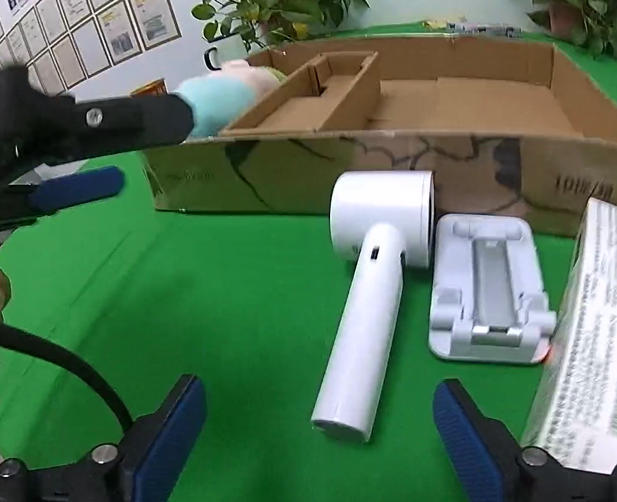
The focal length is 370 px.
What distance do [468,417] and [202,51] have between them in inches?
65.44

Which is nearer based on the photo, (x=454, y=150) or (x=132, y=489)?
(x=132, y=489)

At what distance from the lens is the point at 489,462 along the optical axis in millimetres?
66

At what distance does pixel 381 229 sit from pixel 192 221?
0.199m

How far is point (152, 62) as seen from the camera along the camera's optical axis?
4.773 ft

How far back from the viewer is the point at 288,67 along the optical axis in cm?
54.9

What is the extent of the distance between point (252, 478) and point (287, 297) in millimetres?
113

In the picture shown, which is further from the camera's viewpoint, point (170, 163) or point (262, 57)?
point (262, 57)

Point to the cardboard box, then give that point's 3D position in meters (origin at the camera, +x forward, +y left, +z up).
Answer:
[435, 132], at (0.200, -0.075, 0.072)

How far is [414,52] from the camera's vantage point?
46.4 centimetres

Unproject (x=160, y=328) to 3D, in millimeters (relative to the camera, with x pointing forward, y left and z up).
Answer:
(231, 103, -52)

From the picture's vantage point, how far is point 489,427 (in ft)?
0.255

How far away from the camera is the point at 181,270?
27.2cm

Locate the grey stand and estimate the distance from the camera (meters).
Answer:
[491,292], 0.169 meters

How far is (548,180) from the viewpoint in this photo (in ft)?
0.621

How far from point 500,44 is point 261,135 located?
404 millimetres

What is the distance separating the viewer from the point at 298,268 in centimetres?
24.4

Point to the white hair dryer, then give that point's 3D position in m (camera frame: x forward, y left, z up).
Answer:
(370, 286), at (0.172, -0.030, -0.017)

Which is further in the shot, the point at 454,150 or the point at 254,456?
the point at 454,150

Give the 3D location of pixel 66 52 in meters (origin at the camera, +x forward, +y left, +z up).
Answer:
(1.496, 1.376, 1.159)

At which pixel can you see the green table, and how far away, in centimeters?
(228, 298), 23.7 centimeters
